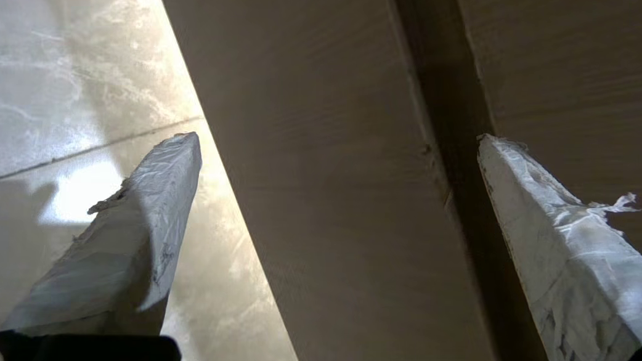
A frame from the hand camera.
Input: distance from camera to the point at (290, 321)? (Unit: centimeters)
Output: The depth is 36.6 centimeters.
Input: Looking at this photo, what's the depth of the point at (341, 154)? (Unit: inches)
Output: It's 8.7 inches away.
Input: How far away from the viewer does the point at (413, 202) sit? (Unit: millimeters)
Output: The camera is 200 millimeters from the point at (413, 202).
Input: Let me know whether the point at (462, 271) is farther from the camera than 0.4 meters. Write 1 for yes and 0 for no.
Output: 0
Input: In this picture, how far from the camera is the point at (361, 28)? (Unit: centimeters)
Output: 18.5 centimeters, roughly.
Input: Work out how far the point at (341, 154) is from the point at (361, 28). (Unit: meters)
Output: approx 0.069 meters
